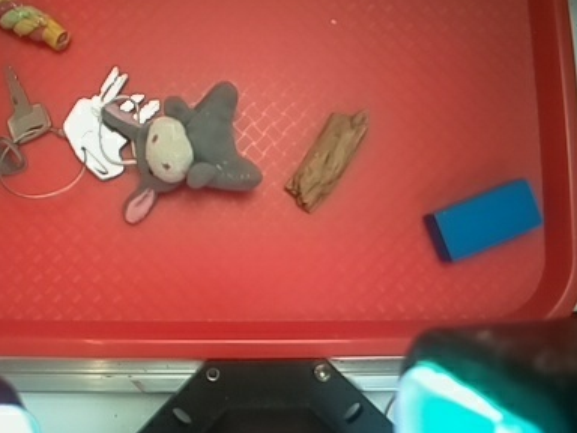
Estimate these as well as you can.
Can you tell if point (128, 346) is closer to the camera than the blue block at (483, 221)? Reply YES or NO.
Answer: YES
